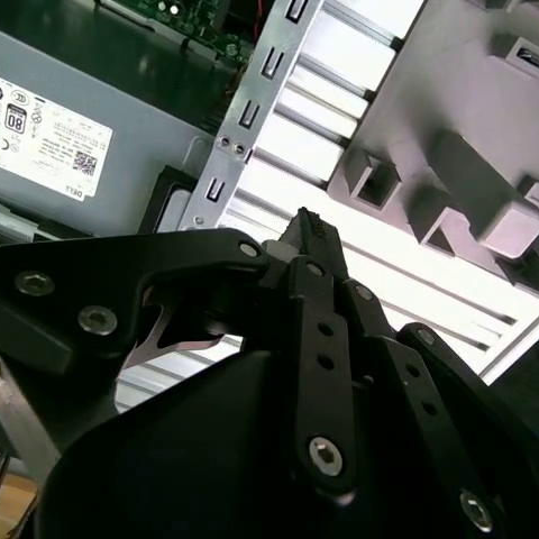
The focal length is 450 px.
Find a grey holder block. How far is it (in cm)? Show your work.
Location: (505, 221)
Edge pixels: (463, 213), (500, 175)
Size in the image = √((500 - 463)² + (213 - 175)²) = 53 px
Physical size ≈ 2.9 cm
Depth = focal length · physical size / size in the image = 450 · 2.9 / 53 = 24.6 cm
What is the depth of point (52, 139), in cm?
20.6
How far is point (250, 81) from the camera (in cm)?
17.6
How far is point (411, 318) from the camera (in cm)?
45.1
